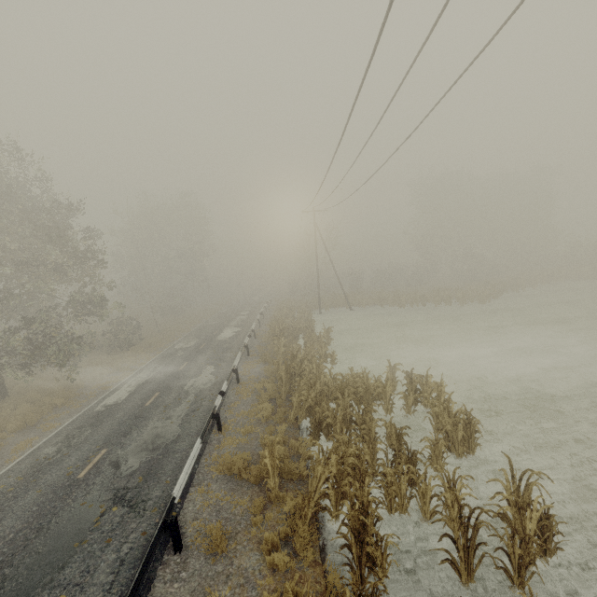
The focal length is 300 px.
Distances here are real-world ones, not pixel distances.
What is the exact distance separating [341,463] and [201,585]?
3982mm

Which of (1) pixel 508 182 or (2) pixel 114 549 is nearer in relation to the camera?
(2) pixel 114 549

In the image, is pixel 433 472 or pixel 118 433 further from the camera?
pixel 118 433

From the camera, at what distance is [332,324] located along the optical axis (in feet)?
102

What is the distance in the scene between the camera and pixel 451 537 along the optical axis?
581 centimetres

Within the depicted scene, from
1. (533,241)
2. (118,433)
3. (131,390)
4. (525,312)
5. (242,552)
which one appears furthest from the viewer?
(533,241)

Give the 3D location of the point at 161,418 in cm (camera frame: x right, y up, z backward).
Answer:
(-611, -536, -1334)

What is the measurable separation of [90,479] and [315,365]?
9667 mm

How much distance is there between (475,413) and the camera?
1198 cm

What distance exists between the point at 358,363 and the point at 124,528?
1447cm

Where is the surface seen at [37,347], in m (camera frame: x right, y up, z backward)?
(-14.07, -2.64, -16.11)

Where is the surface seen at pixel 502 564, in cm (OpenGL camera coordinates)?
(428, -559, -626)

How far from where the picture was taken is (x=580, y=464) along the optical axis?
873 centimetres

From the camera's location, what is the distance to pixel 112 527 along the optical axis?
7.72 meters

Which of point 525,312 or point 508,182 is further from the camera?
point 508,182

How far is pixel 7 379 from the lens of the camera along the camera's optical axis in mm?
23109

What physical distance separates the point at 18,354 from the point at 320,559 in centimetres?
1863

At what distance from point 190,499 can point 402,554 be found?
227 inches

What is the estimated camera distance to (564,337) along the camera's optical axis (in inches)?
738

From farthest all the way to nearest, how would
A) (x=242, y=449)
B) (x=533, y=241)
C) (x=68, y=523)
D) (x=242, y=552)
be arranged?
1. (x=533, y=241)
2. (x=242, y=449)
3. (x=68, y=523)
4. (x=242, y=552)
